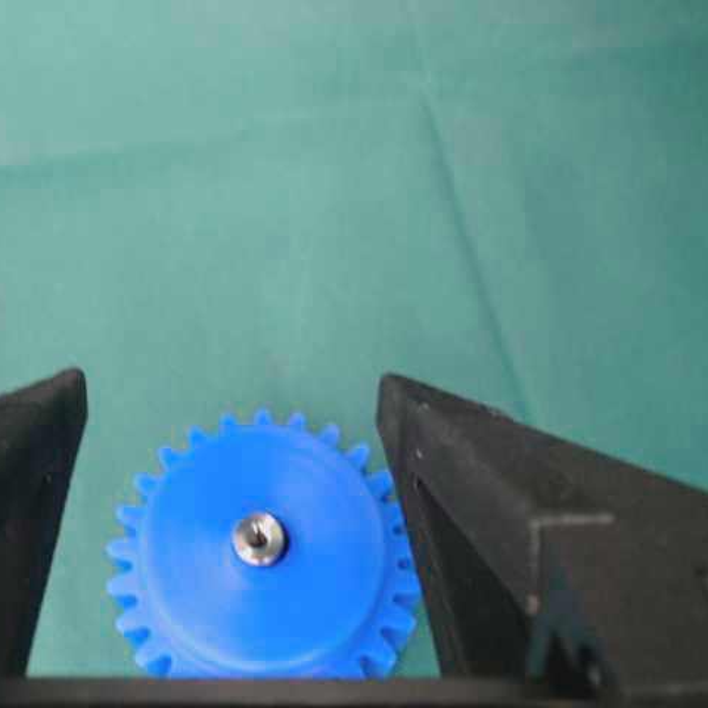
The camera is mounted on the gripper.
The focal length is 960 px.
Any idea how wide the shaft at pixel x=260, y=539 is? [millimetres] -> I'd estimate 12 millimetres.
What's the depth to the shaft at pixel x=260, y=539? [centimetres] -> Looks like 22 centimetres.
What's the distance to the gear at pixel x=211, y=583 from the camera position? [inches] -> I'd say 9 inches.
